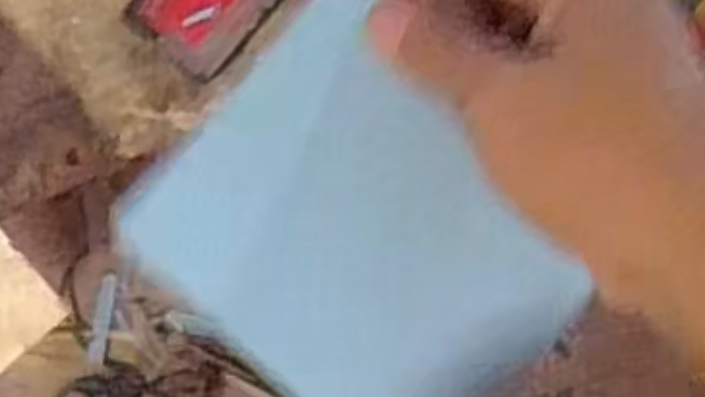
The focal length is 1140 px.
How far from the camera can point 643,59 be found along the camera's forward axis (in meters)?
0.325

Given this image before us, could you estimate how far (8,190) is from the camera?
410mm

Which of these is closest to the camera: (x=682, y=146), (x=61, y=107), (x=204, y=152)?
(x=682, y=146)

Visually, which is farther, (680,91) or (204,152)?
(204,152)

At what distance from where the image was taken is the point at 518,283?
385 mm

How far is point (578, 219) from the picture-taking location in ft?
1.095

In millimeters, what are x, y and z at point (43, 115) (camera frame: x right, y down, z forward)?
(-115, -31, 415)

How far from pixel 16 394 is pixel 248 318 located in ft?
2.818

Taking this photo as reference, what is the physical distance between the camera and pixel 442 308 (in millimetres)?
385

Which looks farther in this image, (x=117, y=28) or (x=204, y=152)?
(x=117, y=28)

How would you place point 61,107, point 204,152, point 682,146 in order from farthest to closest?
point 61,107
point 204,152
point 682,146

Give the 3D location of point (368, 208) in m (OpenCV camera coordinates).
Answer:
(0.005, 0.003, 0.381)

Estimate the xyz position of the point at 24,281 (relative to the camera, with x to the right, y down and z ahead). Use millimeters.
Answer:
(-106, 27, 359)

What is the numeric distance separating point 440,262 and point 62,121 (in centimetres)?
15.0

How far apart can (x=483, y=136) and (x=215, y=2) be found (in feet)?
0.443

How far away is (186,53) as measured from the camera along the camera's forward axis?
1.376 ft

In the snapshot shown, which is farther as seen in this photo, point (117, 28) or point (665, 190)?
point (117, 28)

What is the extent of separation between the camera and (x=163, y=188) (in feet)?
1.172

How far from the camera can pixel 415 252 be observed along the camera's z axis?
1.260 ft

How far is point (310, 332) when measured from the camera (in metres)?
0.374

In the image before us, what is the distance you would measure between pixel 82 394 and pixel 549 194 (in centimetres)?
93.2

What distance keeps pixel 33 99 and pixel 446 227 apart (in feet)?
0.519

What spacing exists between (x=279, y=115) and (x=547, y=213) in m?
0.090
